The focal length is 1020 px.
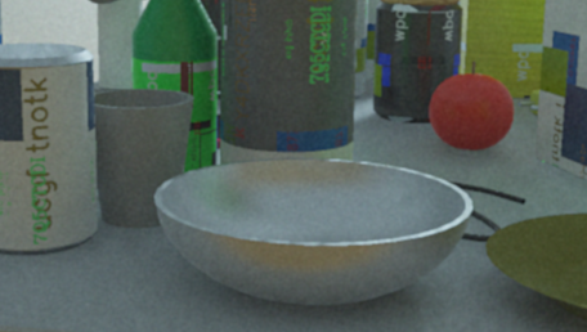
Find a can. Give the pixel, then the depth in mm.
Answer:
(30, 147), 539 mm

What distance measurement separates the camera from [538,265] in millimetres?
536

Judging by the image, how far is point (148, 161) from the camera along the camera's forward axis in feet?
1.96

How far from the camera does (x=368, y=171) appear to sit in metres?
0.59

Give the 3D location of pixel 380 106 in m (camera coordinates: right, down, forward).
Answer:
(0.079, -0.055, 0.939)

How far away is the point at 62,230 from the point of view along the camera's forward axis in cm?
55.8

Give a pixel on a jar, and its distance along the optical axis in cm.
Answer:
(415, 48), 90.8 cm

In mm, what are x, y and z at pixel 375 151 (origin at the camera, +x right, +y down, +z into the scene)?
(65, -12, 820)

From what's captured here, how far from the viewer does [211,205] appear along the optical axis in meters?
0.57

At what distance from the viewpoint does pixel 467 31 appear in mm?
1044

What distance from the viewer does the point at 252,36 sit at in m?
0.62

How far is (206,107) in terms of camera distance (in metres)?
0.68
